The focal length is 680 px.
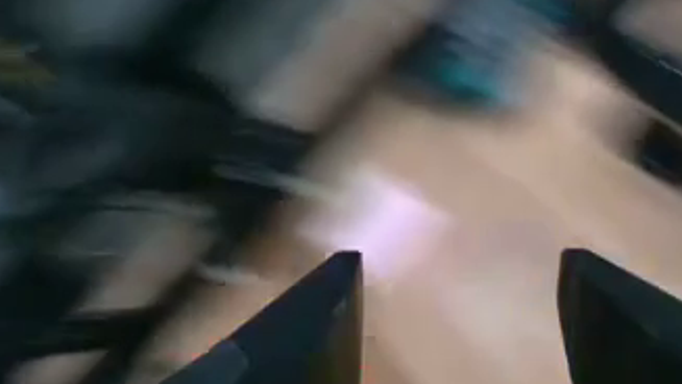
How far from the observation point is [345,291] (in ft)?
0.288

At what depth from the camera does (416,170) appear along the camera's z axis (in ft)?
1.823

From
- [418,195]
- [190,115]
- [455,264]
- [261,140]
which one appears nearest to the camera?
[455,264]

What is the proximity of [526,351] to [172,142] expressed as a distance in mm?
342

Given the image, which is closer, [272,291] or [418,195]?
[418,195]

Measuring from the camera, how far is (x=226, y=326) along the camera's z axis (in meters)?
0.622

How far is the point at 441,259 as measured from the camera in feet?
1.573

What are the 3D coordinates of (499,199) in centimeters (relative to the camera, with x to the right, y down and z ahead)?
(11.3, 0.5, 47.2)

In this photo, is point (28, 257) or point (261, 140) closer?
point (261, 140)

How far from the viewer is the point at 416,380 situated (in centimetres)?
43.4

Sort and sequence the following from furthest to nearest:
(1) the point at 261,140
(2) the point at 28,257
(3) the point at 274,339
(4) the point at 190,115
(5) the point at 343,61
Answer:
1. (2) the point at 28,257
2. (5) the point at 343,61
3. (1) the point at 261,140
4. (4) the point at 190,115
5. (3) the point at 274,339

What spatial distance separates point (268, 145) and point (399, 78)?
0.465 feet

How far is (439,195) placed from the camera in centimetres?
52.0

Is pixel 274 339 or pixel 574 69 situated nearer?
pixel 274 339

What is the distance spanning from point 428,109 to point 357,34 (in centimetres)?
20.0

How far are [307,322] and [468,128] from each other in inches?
18.79

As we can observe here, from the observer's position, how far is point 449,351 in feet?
1.407

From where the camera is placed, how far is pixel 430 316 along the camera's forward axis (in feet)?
1.496

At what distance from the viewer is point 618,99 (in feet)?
1.455

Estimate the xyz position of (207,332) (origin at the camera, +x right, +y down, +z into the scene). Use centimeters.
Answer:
(-11.9, 12.7, 63.6)

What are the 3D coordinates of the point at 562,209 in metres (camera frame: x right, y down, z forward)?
(0.143, 0.011, 0.426)

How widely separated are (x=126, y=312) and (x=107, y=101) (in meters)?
0.201

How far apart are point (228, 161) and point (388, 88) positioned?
163 millimetres
